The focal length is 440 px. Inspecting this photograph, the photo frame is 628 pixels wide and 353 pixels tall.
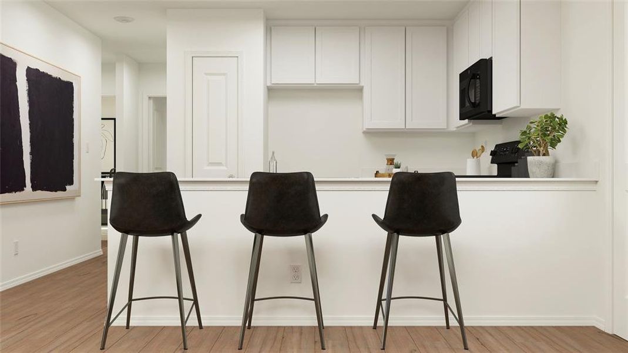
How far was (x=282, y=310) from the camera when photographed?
9.13 ft

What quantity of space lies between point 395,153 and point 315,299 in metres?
2.75

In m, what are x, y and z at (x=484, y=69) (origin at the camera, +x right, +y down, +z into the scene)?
(1.38, -0.87, 3.58)

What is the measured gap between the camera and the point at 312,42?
14.8 feet

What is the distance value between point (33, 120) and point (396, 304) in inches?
142

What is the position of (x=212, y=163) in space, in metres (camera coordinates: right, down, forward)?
(-0.98, -0.12, 4.27)

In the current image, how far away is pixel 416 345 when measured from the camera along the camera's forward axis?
2463 mm

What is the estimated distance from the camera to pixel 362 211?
110 inches

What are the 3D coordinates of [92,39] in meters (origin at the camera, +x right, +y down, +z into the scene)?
(-2.57, -1.59, 5.10)

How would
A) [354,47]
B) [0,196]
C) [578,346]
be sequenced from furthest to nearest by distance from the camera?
[354,47] → [0,196] → [578,346]

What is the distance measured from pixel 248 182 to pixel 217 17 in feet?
7.27

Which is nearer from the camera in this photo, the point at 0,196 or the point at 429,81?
the point at 0,196

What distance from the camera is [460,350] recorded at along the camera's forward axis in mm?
2389

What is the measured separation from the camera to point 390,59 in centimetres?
451

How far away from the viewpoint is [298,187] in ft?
7.77

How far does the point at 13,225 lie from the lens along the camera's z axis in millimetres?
3824

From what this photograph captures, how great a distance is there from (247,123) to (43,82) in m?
1.96

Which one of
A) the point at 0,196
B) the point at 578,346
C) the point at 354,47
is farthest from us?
the point at 354,47

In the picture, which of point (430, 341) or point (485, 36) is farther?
point (485, 36)

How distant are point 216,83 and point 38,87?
64.4 inches

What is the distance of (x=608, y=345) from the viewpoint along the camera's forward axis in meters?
2.46

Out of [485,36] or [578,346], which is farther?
[485,36]

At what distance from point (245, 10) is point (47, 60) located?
6.56ft
